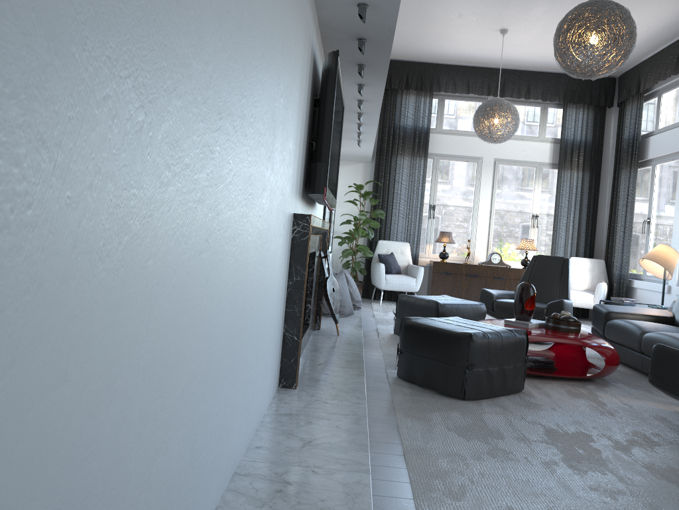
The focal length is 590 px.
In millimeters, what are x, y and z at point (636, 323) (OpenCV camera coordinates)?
(2289, 704, 4522)

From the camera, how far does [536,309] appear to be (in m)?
5.29

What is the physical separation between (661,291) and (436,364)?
14.4 ft

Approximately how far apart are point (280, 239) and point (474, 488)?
1.12 metres

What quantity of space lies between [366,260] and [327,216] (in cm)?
300

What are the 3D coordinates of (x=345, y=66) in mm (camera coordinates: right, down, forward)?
(35, -1026, 3653)

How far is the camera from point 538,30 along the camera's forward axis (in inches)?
258

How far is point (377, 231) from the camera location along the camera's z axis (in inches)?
315

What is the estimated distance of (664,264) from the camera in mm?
5406

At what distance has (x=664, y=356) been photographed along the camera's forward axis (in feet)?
9.20

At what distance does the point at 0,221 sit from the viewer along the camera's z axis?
47 centimetres

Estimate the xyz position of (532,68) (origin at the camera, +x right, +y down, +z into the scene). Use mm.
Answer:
(2604, -2197, 7915)

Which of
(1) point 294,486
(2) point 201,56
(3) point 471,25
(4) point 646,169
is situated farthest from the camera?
(4) point 646,169

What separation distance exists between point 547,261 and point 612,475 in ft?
12.7

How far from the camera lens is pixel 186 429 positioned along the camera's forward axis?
1.10m

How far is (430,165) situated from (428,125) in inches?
21.7

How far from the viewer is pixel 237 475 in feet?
5.33

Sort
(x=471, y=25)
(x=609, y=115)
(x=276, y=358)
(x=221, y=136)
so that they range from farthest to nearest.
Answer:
(x=609, y=115) > (x=471, y=25) > (x=276, y=358) > (x=221, y=136)

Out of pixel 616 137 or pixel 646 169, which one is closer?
pixel 646 169

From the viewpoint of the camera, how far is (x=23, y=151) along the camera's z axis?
495 mm

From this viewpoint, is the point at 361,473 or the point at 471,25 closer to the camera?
the point at 361,473

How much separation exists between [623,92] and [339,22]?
6024mm

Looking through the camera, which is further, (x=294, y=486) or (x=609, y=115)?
(x=609, y=115)
